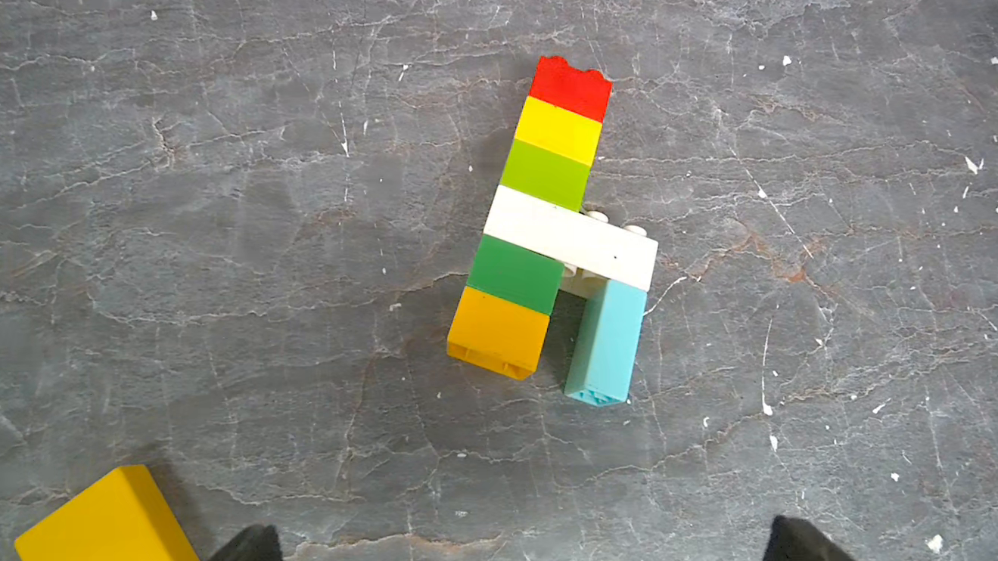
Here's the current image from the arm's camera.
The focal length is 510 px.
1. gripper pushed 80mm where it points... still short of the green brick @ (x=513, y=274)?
Yes.
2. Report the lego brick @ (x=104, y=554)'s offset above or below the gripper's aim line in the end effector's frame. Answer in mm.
down: 52
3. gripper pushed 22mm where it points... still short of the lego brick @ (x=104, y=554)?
Yes.
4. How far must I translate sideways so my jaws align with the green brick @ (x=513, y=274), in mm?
left: 4
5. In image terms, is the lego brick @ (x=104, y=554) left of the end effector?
Yes.
